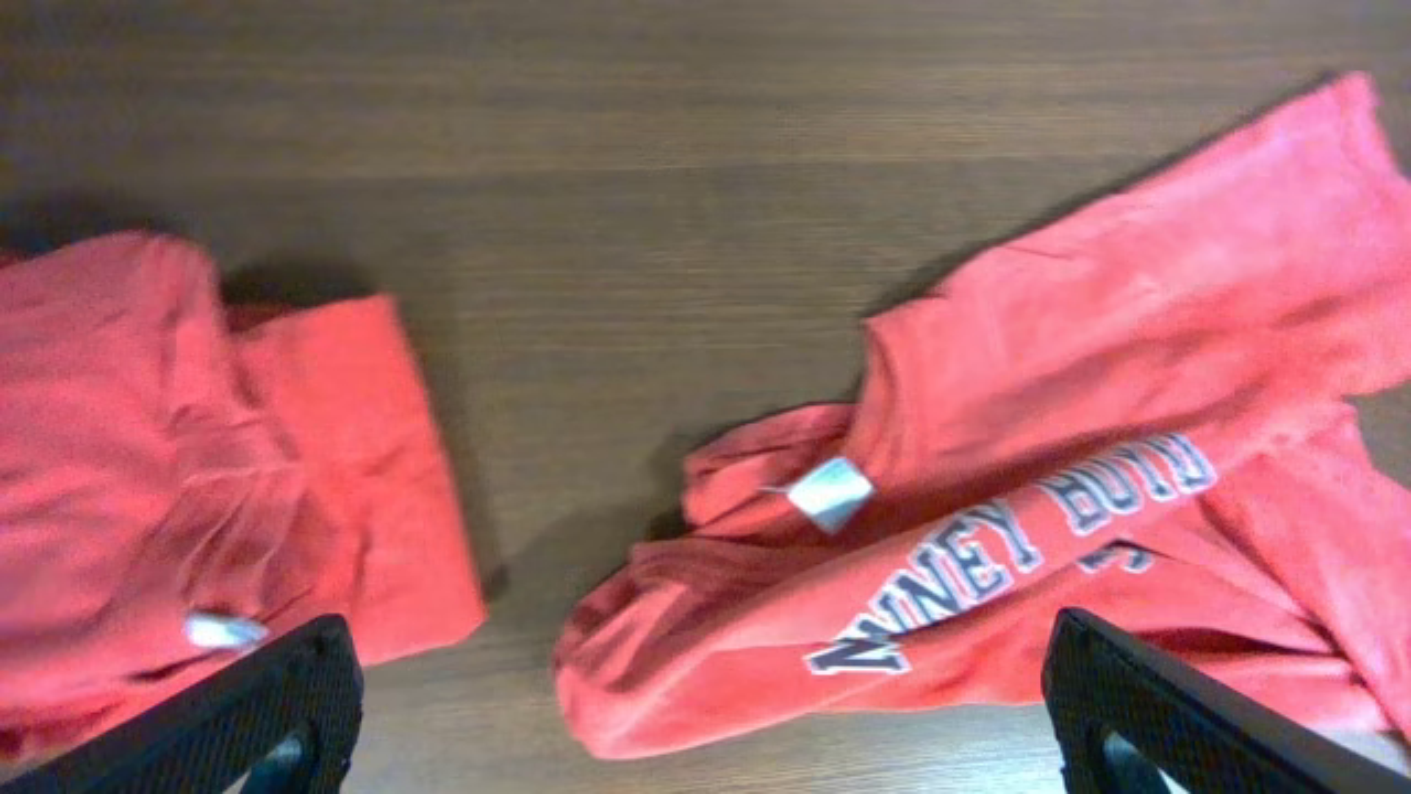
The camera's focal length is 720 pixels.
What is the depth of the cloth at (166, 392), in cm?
33.1
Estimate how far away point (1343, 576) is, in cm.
37.8
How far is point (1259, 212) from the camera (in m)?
0.44
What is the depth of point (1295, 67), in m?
0.45
